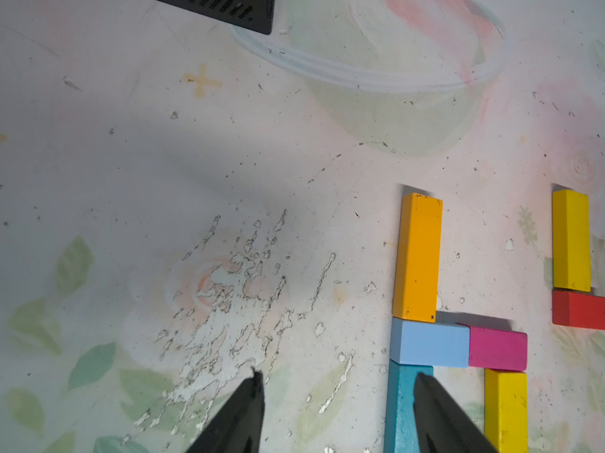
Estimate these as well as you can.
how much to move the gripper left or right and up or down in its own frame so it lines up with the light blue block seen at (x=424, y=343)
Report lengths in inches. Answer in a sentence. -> In the tool frame, pointing the fingers straight at the light blue block seen at (x=424, y=343) calls for a shift of 2.4 in right and 3.0 in down.
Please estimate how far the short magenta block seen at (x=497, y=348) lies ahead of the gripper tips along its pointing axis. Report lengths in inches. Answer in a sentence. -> Along the gripper's pointing direction, the short magenta block seen at (x=497, y=348) lies ahead of the fingertips by 3.5 in.
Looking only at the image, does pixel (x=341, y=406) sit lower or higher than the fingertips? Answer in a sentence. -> Pixel (x=341, y=406) is lower in the image.
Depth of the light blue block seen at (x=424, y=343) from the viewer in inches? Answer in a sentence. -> The light blue block seen at (x=424, y=343) lies at roughly 7.8 in from the camera.
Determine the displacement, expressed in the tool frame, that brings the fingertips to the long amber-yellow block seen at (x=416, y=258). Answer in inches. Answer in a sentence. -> Using the gripper's own axes, the move from the fingertips to the long amber-yellow block seen at (x=416, y=258) is 2.2 in right, 1.1 in down and 4.2 in forward.
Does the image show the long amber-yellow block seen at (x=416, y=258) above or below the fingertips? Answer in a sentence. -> The long amber-yellow block seen at (x=416, y=258) appears above the fingertips in the image.
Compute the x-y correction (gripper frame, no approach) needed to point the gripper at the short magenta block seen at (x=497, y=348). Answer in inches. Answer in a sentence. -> In gripper coordinates, pointing the fingers straight at the short magenta block seen at (x=497, y=348) calls for a shift of 4.9 in right and 3.8 in down.
